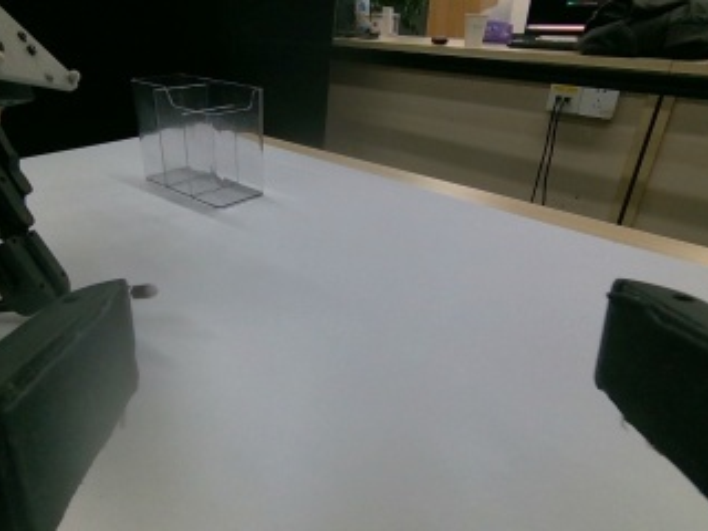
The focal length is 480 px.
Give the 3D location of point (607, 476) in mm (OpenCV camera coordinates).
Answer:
(101, 85, 199)

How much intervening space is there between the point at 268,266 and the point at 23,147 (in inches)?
24.51

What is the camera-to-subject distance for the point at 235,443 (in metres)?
0.20

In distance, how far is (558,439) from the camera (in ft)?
0.71

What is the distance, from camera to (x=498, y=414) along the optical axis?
22.7 centimetres

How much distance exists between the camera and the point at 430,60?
142.0 cm

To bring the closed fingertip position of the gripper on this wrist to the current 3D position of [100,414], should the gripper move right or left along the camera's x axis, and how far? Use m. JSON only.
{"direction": "left", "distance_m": 0.041}

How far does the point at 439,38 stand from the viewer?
1.72 meters

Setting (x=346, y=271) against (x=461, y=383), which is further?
(x=346, y=271)

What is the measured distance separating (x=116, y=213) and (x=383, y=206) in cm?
24.2

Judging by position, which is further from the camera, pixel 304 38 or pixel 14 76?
pixel 304 38

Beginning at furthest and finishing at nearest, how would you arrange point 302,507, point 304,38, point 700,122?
point 700,122 → point 304,38 → point 302,507

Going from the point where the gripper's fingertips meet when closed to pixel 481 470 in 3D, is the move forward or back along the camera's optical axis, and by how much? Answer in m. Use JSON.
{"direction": "forward", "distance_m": 0.086}

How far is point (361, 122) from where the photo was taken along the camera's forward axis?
179.4 cm

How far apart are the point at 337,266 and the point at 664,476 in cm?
21.6

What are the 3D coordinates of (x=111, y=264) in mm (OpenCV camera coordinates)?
(-175, -1, 335)

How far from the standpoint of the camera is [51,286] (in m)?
0.25

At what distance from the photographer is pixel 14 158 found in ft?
0.85

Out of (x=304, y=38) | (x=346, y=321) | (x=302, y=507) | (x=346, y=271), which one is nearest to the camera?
(x=302, y=507)

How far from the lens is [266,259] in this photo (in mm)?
350

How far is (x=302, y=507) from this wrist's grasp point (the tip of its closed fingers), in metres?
0.11

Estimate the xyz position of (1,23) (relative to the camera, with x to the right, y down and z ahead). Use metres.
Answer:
(-0.163, -0.112, 0.209)

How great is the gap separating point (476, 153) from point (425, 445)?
4.909 ft

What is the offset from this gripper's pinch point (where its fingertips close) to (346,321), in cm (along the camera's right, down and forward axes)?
(-0.6, 2.7, 17.4)

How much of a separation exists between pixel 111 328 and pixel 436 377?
0.642 ft

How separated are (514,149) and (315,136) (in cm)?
63.9

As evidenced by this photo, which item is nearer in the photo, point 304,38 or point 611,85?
point 611,85
